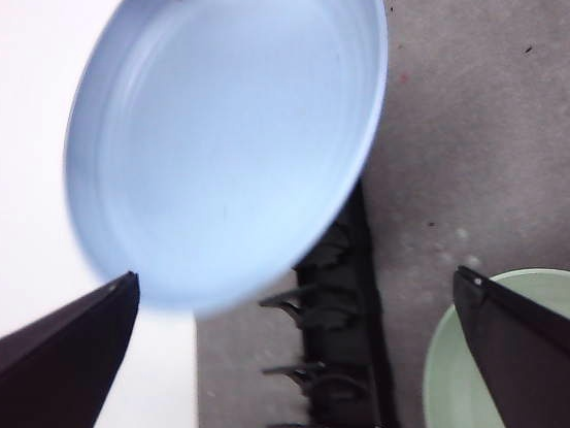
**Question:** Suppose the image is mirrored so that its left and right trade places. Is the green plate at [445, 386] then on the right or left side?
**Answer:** Left

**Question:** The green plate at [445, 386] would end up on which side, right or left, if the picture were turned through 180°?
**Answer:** Left

